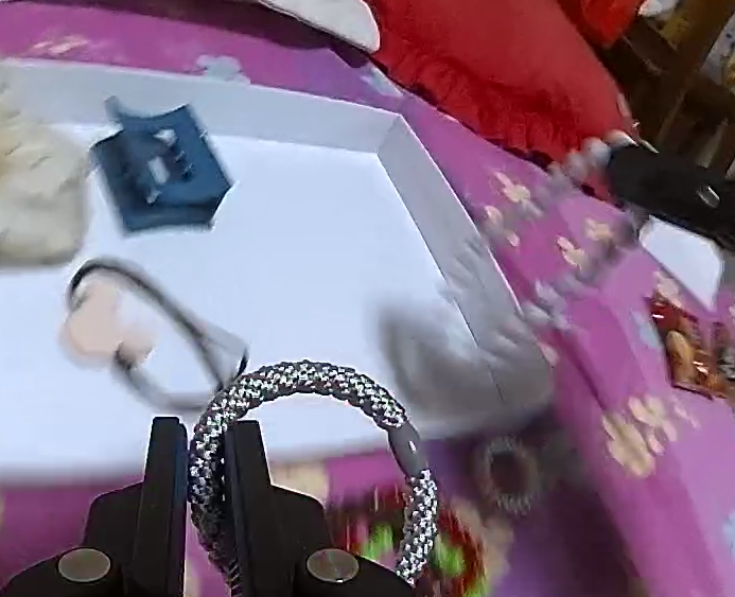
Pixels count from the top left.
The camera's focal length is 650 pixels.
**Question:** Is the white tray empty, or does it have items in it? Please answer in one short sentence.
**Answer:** The white tray has several items in it.

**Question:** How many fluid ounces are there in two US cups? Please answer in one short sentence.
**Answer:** There are 16 US fluid ounces in two US cups.

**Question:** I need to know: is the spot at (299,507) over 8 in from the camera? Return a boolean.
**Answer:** False

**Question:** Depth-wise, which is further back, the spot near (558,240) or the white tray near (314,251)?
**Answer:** spot near (558,240)

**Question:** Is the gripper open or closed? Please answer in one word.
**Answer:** Closed

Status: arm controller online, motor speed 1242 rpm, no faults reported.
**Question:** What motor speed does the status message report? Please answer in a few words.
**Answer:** 1242 rpm

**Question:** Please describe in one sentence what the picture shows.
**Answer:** A black gripper holds a patterned black-and-white band in front of a white tray containing a blue hair clip and other accessories, all on a pink floral cloth.

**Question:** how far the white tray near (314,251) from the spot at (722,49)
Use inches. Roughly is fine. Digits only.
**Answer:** 48

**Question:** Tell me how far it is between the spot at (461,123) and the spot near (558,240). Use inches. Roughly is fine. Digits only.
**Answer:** 5

